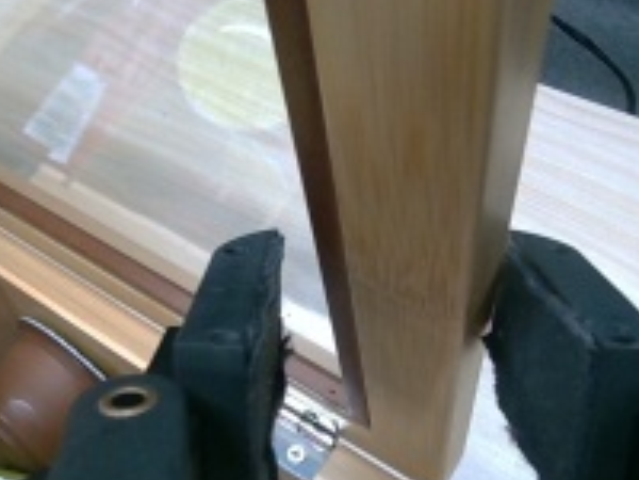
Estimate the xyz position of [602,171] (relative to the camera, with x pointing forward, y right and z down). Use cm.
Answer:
(33.9, 13.9, -3.4)

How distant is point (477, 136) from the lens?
69 millimetres

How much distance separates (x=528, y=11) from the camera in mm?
63

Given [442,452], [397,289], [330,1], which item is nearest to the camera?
[330,1]

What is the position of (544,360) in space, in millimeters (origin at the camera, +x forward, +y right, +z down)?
(83, 27, 14)

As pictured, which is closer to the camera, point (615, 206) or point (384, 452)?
point (384, 452)

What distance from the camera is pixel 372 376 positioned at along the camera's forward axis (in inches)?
4.97

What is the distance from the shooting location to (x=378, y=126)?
0.241 feet

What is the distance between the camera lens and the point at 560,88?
1.382m

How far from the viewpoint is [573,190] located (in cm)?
33.0

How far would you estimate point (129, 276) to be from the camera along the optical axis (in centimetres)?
20.0

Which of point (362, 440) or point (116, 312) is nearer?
point (362, 440)

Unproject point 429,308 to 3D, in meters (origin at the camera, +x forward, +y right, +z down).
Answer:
(0.093, 0.015, 0.009)

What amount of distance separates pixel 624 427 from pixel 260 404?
4.0 cm

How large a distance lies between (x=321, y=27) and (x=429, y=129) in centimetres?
1.5

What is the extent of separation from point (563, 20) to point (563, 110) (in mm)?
1308

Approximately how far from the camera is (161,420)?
6.5 centimetres

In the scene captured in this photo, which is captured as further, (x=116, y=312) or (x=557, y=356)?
(x=116, y=312)

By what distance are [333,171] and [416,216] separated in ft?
0.036

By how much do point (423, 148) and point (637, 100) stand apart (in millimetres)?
1442

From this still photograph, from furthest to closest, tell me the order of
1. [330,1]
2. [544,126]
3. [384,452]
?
[544,126]
[384,452]
[330,1]

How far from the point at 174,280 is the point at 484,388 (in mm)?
130

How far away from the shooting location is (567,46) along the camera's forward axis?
1472 mm
